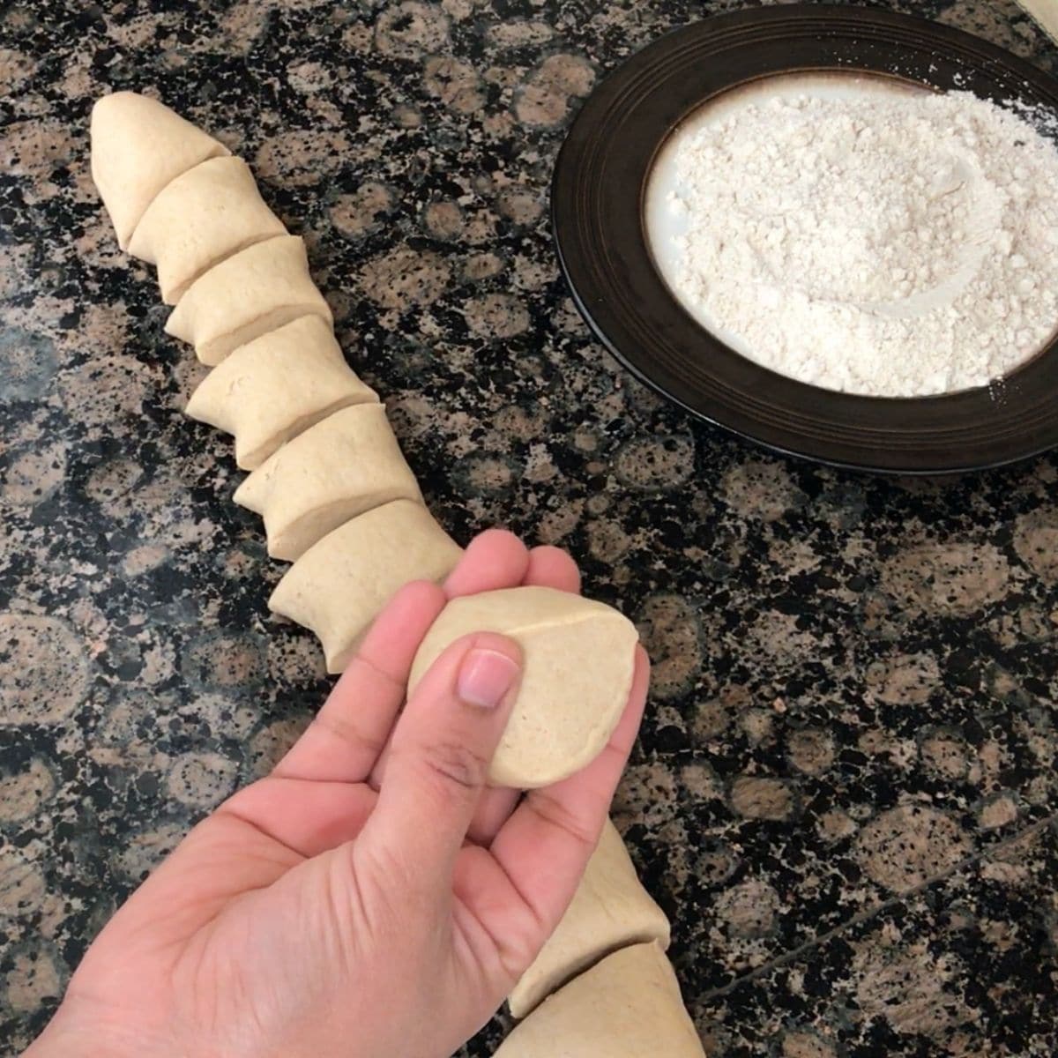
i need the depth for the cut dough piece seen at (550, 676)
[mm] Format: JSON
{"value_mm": 431}
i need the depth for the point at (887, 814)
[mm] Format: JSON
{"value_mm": 500}
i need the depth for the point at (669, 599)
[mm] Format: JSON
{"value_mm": 539}
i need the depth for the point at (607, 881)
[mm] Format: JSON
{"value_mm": 468}
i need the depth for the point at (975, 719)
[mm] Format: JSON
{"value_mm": 518}
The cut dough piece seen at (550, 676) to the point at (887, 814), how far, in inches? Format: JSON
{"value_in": 5.2}
